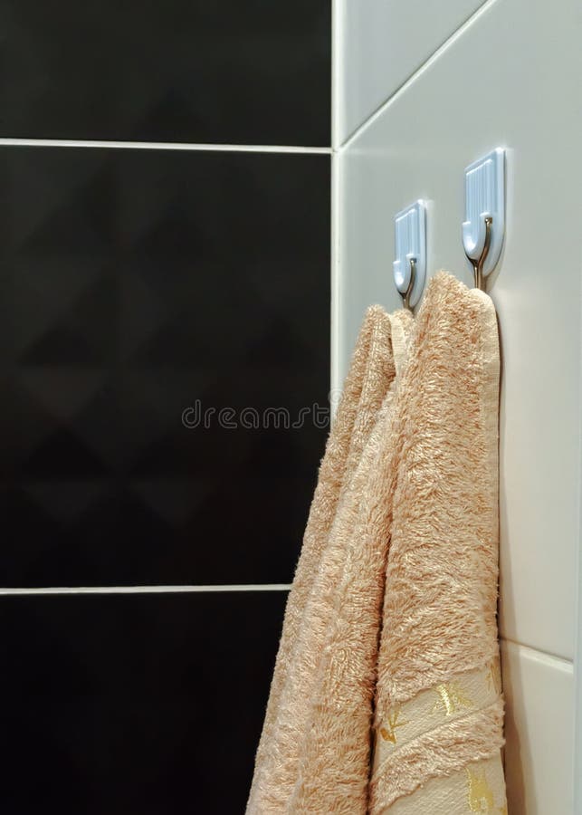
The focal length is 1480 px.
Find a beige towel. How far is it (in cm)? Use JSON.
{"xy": [309, 568], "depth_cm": 85.6}
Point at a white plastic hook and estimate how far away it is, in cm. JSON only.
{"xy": [484, 213], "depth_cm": 71.7}
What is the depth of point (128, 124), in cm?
109.4
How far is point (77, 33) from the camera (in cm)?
108.3
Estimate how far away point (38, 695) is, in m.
1.092
